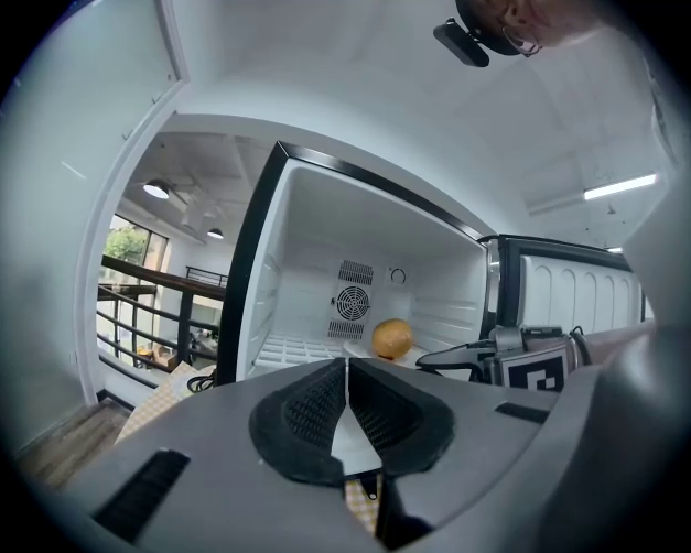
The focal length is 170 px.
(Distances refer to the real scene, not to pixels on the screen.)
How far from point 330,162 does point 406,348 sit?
30.3cm

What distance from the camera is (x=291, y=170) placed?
16.5 centimetres

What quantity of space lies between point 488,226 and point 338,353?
2.384 m

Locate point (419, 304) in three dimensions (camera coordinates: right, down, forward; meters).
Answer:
(0.197, 0.075, 0.418)

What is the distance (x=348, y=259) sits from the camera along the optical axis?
0.403m

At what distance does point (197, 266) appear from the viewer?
3.325m

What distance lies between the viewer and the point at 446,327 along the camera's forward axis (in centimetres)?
32.3

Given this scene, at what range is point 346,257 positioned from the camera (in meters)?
0.401

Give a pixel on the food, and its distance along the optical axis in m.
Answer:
[391, 339], 0.260 m

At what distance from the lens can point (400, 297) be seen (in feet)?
1.455

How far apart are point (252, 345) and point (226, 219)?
4.655 meters

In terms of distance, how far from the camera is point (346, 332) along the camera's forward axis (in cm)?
38.8

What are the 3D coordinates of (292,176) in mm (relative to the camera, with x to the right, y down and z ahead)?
(-63, -118, 175)

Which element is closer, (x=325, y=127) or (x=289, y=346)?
(x=289, y=346)

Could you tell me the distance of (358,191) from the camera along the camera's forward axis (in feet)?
0.656

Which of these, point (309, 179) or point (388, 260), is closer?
point (309, 179)

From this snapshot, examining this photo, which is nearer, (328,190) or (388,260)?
(328,190)

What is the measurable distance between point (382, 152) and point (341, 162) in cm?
141.2
